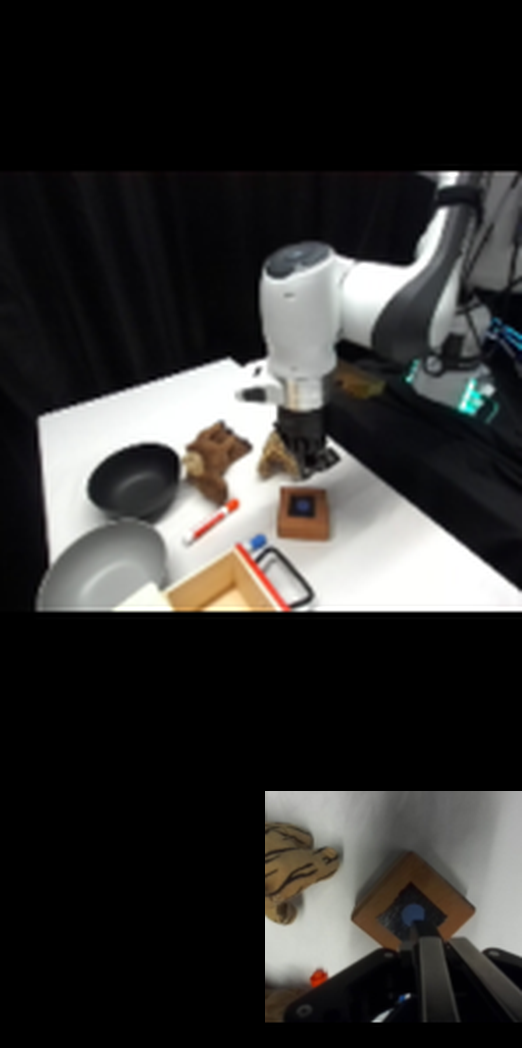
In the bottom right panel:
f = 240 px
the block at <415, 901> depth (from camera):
8.8 in
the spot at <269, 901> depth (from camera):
7.1 in
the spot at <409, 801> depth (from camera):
9.2 in
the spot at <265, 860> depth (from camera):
6.9 in
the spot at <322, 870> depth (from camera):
8.0 in
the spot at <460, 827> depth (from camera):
9.6 in
